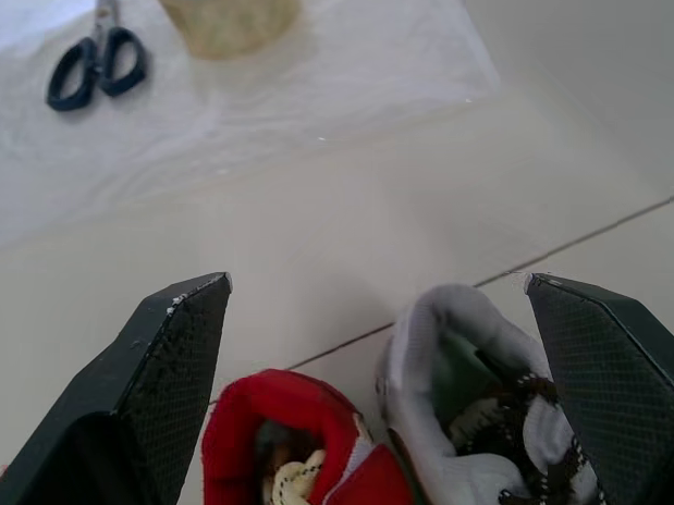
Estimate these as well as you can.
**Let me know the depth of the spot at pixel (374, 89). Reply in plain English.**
From the lens, the spot at pixel (374, 89) is about 0.27 m away.

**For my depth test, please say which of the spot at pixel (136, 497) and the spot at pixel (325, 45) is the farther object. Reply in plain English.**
Of the spot at pixel (136, 497) and the spot at pixel (325, 45), the one sitting further away is the spot at pixel (325, 45).

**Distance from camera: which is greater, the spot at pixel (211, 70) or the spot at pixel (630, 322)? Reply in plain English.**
Ranking the spot at pixel (211, 70) and the spot at pixel (630, 322) by depth, the farther comes out as the spot at pixel (211, 70).

